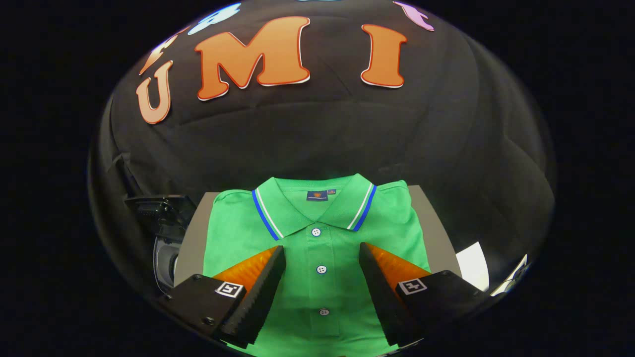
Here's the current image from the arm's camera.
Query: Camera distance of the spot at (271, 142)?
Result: 53.0 cm
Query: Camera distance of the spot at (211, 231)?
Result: 16.1 cm
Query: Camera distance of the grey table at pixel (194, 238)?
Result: 15.5 cm
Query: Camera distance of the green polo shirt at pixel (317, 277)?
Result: 12.0 cm
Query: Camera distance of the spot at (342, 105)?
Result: 46.6 cm
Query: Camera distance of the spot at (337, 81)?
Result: 40.0 cm
